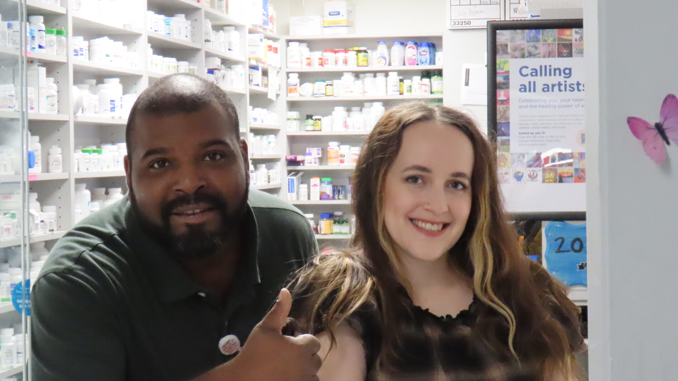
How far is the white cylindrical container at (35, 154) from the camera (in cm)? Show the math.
Edges: (34, 135), (35, 174)
Actual span: about 20.6 cm
Span in the image = sqrt((35 - 34)^2 + (174 - 135)^2) = 39 px
Focal length: about 830 px
Distance from the camera = focal length * actual span / span in the image = 830 * 20.6 / 39 = 438.4 cm
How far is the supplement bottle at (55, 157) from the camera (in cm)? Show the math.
Edges: (55, 144), (55, 173)
Actual span: about 15.2 cm
Span in the image = 173 - 144 = 29 px
Distance from the camera = focal length * actual span / span in the image = 830 * 15.2 / 29 = 435.0 cm
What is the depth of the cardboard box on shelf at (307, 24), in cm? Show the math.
Edges: (289, 26), (322, 25)
Actual span: about 32.5 cm
Span in the image = sqrt((322 - 289)^2 + (26 - 25)^2) = 33 px
Distance from the camera = focal length * actual span / span in the image = 830 * 32.5 / 33 = 817.4 cm
